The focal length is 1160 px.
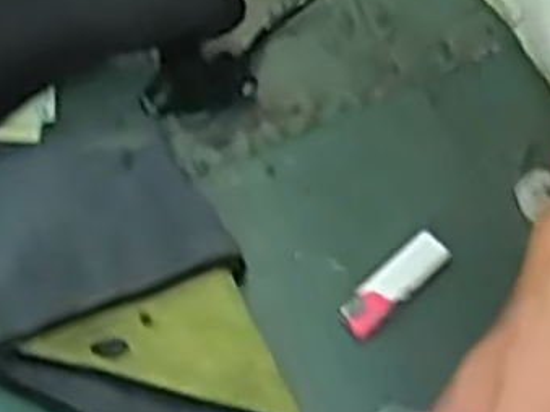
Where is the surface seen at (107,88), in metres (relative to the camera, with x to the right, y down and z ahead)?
(-0.105, -0.074, 0.723)

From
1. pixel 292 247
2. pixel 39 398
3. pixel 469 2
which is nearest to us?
pixel 39 398

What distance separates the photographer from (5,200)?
67.3cm

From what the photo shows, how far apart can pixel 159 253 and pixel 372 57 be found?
0.691ft

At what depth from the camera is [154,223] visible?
26.41 inches

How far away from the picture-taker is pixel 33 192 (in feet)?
2.222

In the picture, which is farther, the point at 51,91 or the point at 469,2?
the point at 469,2

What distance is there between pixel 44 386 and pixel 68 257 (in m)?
0.073

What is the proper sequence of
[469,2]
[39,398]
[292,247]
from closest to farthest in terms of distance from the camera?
[39,398], [292,247], [469,2]

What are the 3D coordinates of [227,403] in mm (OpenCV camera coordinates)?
(-26, 108, 642)

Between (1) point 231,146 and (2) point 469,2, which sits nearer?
(1) point 231,146

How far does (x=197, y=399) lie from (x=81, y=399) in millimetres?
63

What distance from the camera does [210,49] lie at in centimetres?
73.1

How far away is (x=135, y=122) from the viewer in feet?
2.406

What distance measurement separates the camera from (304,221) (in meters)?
0.716

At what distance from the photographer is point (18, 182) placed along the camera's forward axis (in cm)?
68.6

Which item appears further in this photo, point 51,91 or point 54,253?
point 51,91

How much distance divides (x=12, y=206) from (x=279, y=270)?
6.37 inches

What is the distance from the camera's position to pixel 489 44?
79.3 cm

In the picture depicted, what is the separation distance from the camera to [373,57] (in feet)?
2.533

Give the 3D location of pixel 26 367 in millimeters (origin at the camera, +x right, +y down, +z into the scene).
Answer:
(-136, 88, 632)

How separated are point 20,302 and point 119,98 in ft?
0.518

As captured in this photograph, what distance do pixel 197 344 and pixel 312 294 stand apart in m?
0.079
